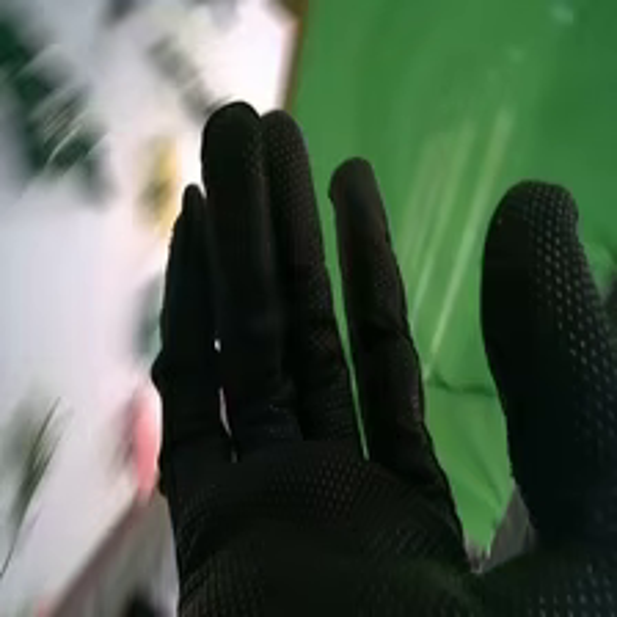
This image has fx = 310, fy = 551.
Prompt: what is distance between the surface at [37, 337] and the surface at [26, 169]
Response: Just about 0.060 meters.

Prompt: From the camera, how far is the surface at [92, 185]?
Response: The surface at [92, 185] sits about 0.189 meters away.

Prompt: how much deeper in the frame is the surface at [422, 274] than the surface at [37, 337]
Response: Around 1.121 meters deeper.

